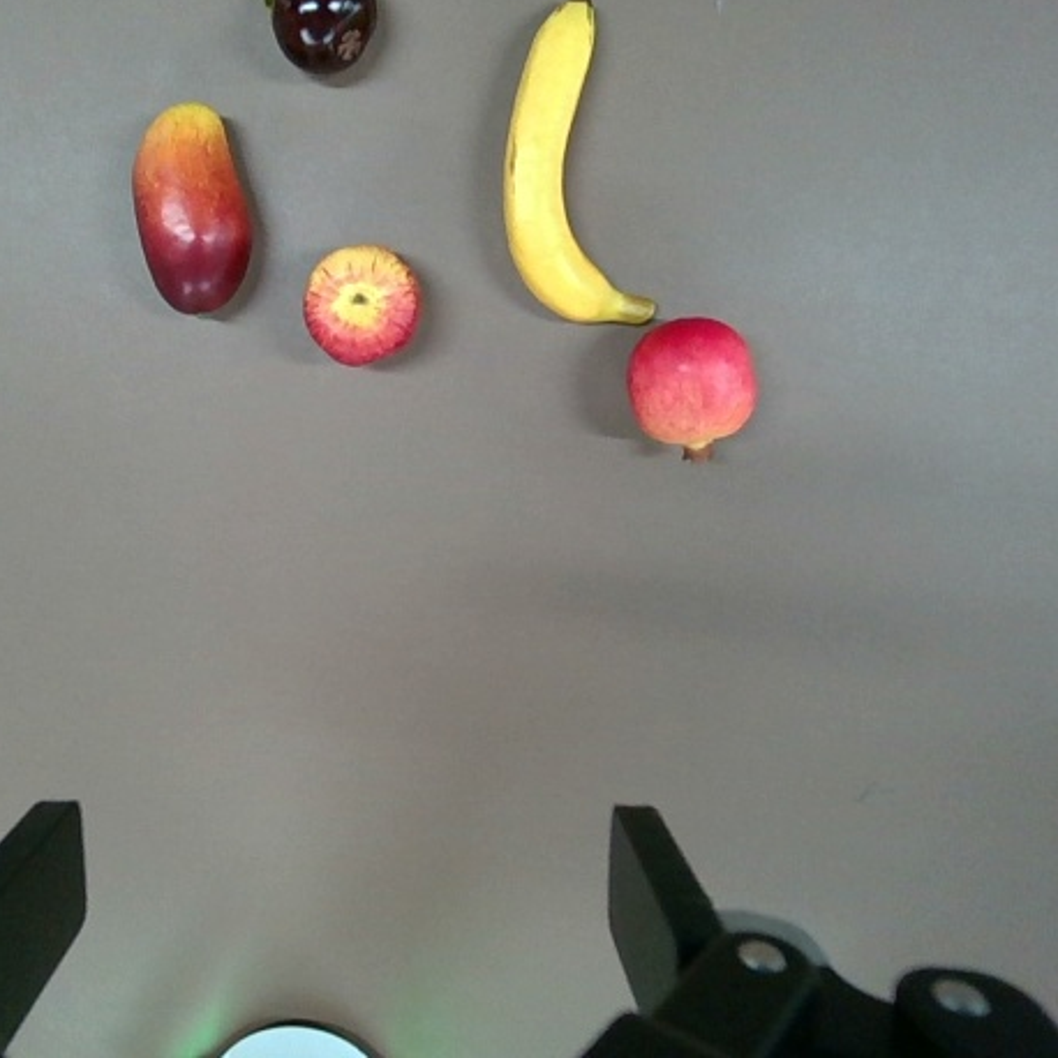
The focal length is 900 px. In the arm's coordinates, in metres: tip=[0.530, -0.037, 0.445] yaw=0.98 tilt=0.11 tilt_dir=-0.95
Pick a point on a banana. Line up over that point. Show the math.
Banana: pixel (557, 271)
Going straight down, the gripper lands at: (413, 480)
Offset right in the image ≈ 0.091 m
Offset up in the image ≈ 0.132 m
Image right, in the arm's axes = (cos(yaw), sin(yaw)) = (cos(0.98), sin(0.98)) = (0.557, 0.830)
Image up, in the arm's axes = (-sin(yaw), cos(yaw)) = (-0.830, 0.557)
Move = offset right × image right + offset up × image up = 0.091 × (0.557, 0.830) + 0.132 × (-0.830, 0.557) = (-0.059, 0.149) m
New position = tip + move = (0.530, -0.037) + (-0.059, 0.149) = (0.471, 0.112) m
Length of the move = √((-0.059)² + 0.149²) = 0.160 m
Lined up to begin with (within 0.02 m)? 0.160 ≥ 0.02, so no
